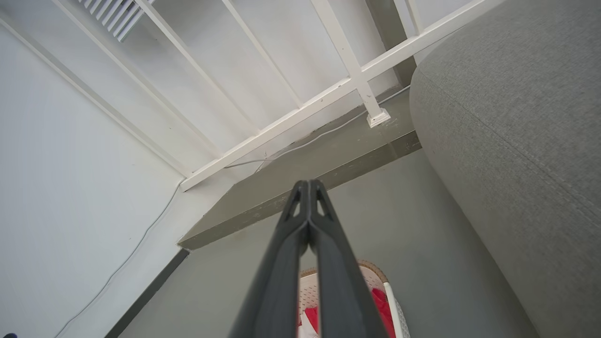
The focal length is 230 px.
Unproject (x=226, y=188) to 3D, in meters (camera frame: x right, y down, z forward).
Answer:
(-0.357, 0.095, 1.105)

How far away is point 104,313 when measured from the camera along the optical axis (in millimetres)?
894

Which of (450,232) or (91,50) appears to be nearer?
(450,232)

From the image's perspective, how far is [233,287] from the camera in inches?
28.90

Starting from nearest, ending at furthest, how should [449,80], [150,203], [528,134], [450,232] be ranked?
1. [528,134]
2. [449,80]
3. [450,232]
4. [150,203]

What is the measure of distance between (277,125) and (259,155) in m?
0.312

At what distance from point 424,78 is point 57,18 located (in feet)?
3.536

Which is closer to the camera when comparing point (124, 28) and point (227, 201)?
point (124, 28)

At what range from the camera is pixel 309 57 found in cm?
88.3

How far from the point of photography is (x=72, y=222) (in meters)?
0.793

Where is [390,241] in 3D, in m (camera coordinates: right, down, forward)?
(0.211, 0.168, 0.534)

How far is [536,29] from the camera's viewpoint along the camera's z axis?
237 mm

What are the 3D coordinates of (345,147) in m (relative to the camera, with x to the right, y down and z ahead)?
(0.154, -0.073, 0.778)

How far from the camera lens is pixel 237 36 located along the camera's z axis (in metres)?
0.845

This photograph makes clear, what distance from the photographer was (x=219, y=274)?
32.32 inches

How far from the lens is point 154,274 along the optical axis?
0.986m

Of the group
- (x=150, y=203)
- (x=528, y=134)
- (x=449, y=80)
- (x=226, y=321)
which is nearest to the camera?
(x=528, y=134)

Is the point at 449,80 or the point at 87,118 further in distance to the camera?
the point at 87,118

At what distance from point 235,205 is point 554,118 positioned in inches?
36.56

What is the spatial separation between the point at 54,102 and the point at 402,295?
113.8 cm

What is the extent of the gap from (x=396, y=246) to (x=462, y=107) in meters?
0.351

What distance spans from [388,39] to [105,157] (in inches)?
42.74

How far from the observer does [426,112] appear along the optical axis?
356mm
